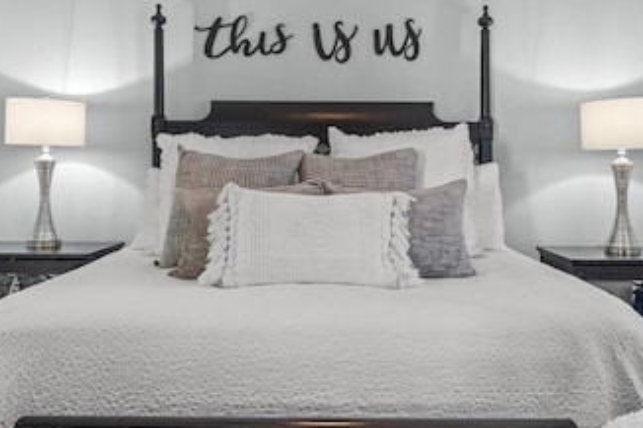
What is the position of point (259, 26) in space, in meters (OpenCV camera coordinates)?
(-0.33, -1.00, 4.37)

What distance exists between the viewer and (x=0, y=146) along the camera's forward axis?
4.48m

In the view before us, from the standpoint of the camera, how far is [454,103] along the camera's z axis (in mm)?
4368

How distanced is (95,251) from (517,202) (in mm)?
2187

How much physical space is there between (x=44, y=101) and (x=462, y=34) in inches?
85.6

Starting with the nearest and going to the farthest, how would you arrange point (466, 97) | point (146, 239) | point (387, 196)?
point (387, 196) → point (146, 239) → point (466, 97)

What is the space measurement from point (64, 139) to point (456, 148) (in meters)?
1.93

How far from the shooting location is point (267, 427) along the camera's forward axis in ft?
6.73

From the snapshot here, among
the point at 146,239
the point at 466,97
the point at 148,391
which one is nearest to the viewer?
the point at 148,391

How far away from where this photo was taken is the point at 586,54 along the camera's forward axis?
4.35 metres

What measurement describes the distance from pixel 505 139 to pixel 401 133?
2.47 feet

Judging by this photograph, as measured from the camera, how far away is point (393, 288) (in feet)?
8.59

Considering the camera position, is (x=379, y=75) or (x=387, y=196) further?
(x=379, y=75)

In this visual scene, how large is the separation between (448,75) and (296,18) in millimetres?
866

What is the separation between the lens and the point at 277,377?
2.11 meters

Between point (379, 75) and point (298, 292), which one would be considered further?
point (379, 75)

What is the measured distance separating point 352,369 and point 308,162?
4.77 ft

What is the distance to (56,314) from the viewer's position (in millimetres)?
2226

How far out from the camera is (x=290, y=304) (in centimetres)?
232

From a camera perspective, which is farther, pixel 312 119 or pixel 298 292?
pixel 312 119

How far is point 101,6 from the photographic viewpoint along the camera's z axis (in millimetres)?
4375

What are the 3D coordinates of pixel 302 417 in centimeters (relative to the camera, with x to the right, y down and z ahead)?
(-5, 51, 209)

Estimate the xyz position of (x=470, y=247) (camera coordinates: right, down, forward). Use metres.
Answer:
(0.60, 0.13, 3.32)
